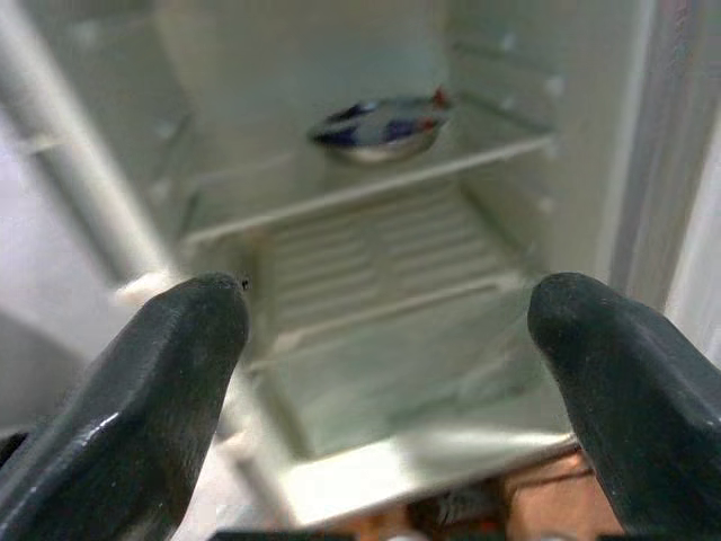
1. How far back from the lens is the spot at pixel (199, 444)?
About 0.079 metres.
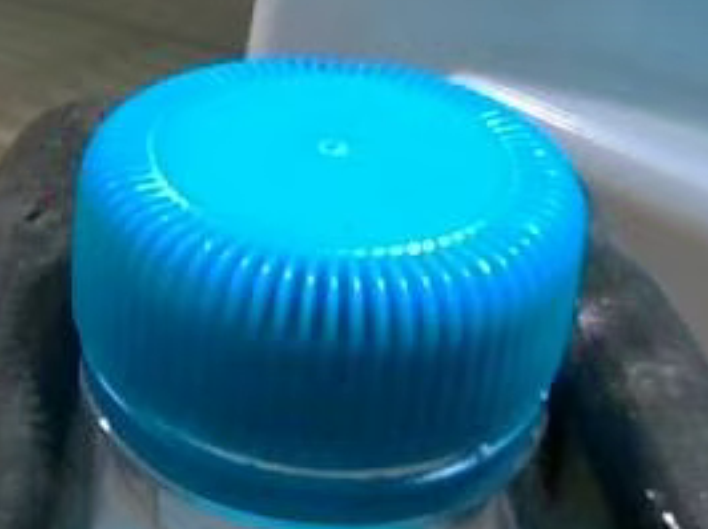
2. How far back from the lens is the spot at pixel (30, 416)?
About 0.059 metres.
